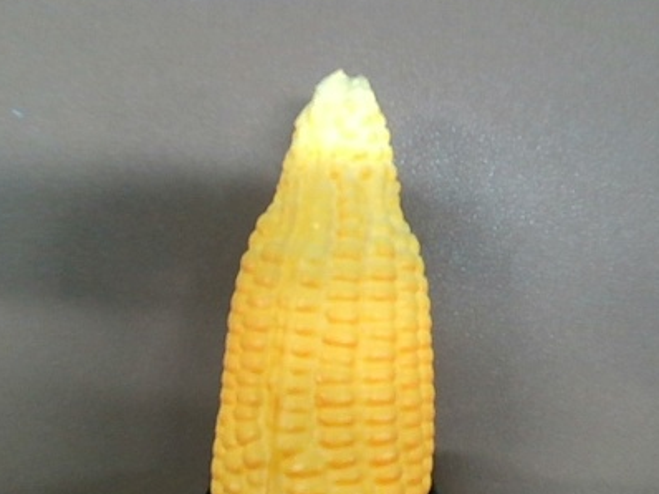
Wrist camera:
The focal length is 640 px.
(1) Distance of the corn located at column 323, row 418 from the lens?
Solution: 11.5 centimetres
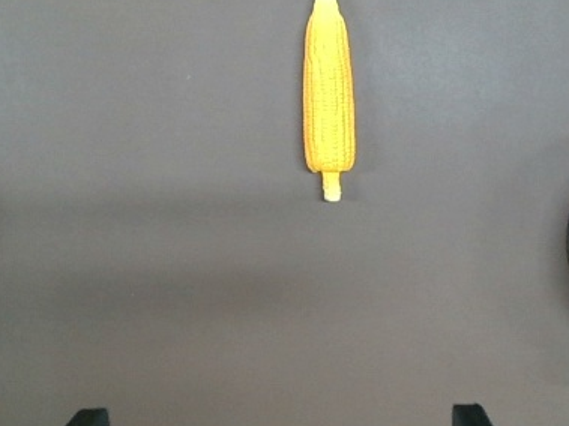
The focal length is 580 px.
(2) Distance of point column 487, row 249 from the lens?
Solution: 59.8 centimetres
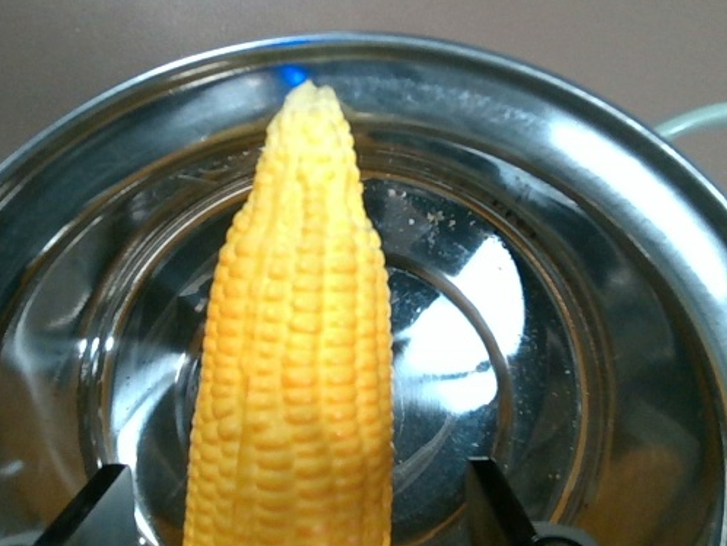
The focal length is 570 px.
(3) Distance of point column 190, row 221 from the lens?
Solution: 18.3 centimetres
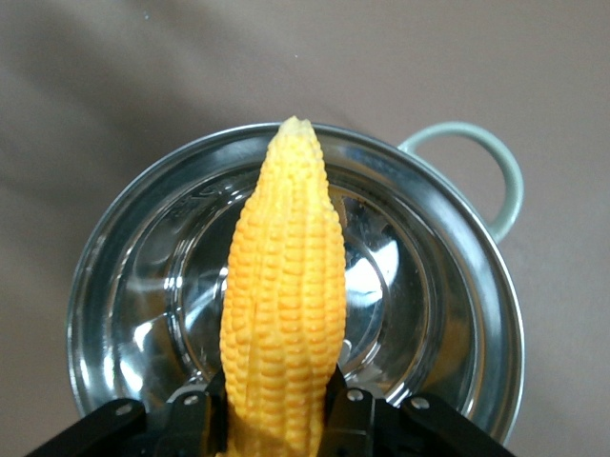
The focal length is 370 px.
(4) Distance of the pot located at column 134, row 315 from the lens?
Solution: 21.9 centimetres
